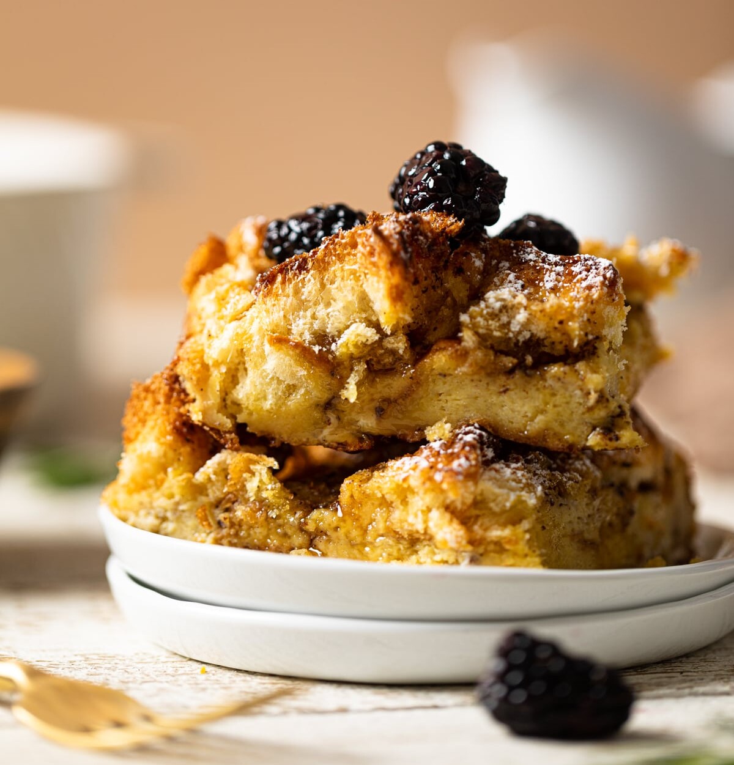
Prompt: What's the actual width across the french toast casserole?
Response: 10.6 cm

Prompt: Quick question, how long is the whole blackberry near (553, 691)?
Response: 2.5 cm

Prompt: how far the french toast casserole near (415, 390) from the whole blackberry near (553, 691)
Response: 7.2 cm

